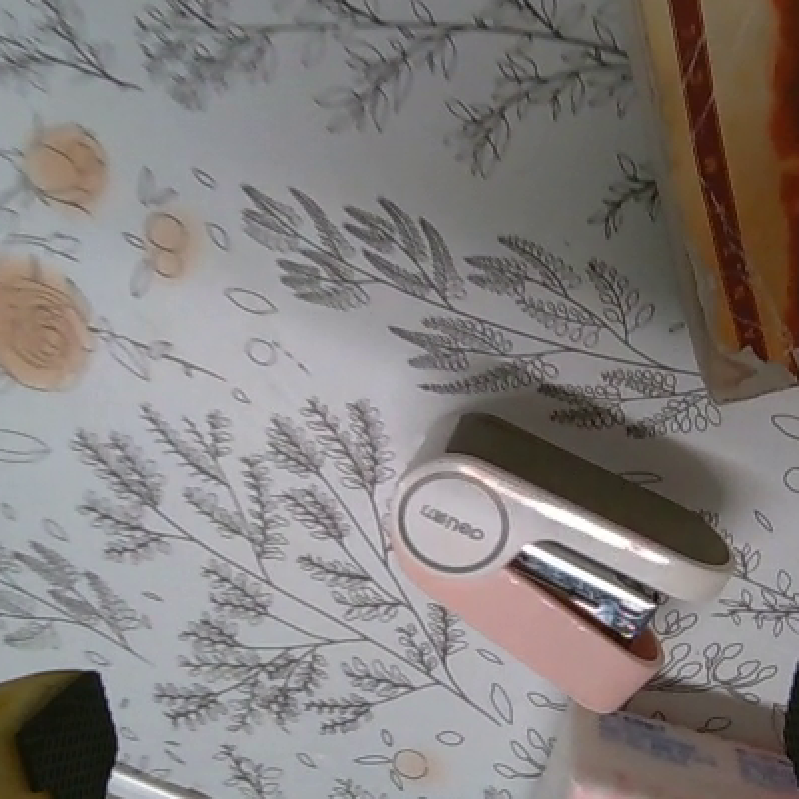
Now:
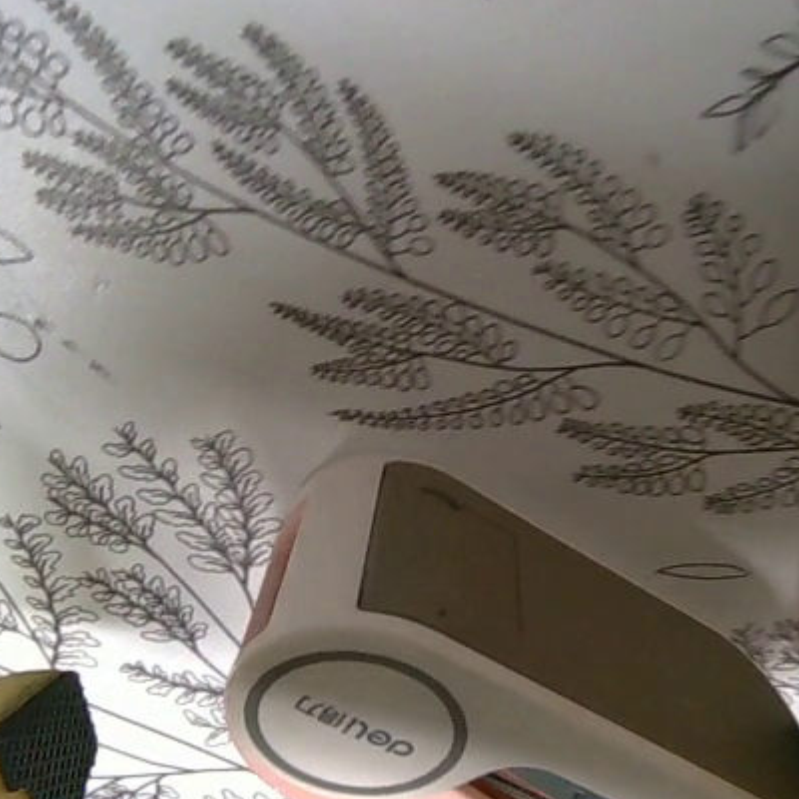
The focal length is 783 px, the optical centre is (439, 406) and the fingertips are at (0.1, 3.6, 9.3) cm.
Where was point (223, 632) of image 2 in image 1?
[358, 532]
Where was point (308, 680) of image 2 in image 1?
[427, 493]
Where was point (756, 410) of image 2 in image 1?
[644, 373]
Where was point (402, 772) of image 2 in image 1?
[479, 552]
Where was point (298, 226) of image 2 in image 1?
[402, 287]
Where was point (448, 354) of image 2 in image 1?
[477, 349]
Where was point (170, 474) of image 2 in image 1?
[334, 426]
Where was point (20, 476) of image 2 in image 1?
[255, 431]
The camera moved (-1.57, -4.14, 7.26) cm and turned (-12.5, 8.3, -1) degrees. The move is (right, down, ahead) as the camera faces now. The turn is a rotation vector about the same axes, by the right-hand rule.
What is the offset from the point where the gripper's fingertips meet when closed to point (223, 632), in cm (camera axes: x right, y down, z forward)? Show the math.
In image 1: (358, 532)
Lens distortion: small
Corrected for the turn = (358, 532) rotated by (12.5, -8.3, 1) degrees = (241, 358)
Disparity in y = 358 - 632 = -274 px
Pixels from centre = 358 - 406 = -48 px
Depth = (focal length * move down - pixels from centre * move ahead) / disparity = (783 * (-4.14) - (-48) * 7.26) / (-274) = (-3241.62 - (-348.48)) / (-274) = -2893.14 / (-274) = 10.6 cm
Right of the camera = (x - centre x) * depth / focal length = (223 - 439) * 10.6 / 783 = -2.9 cm
Down from the camera = (y - centre y) * depth / focal length = (632 - 406) * 10.6 / 783 = 3.1 cm
From the fingertips = (right, down, depth) - fingertips = (-2.9, 3.1, 10.6) - (0.1, 3.6, 9.3) = (-3.0, -0.5, 1.3) cm
Between the fingers? maybe
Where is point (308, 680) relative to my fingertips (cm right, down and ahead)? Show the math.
In image 1: (427, 493)
Lens distortion: small
Corrected for the turn = (427, 493) rotated by (12.5, -8.3, 1) degrees = (312, 320)
Disparity in y = 320 - 680 = -360 px
Pixels from centre = 320 - 406 = -86 px
Depth = (focal length * move down - pixels from centre * move ahead) / disparity = (783 * (-4.14) - (-86) * 7.26) / (-360) = (-3241.62 - (-624.36)) / (-360) = -2617.26 / (-360) = 7.3 cm
Right of the camera = (x - centre x) * depth / focal length = (308 - 439) * 7.3 / 783 = -1.2 cm
Down from the camera = (y - centre y) * depth / focal length = (680 - 406) * 7.3 / 783 = 2.6 cm
From the fingertips = (right, down, depth) - fingertips = (-1.2, 2.6, 7.3) - (0.1, 3.6, 9.3) = (-1.3, -1.0, -2.0) cm
Between the fingers? maybe
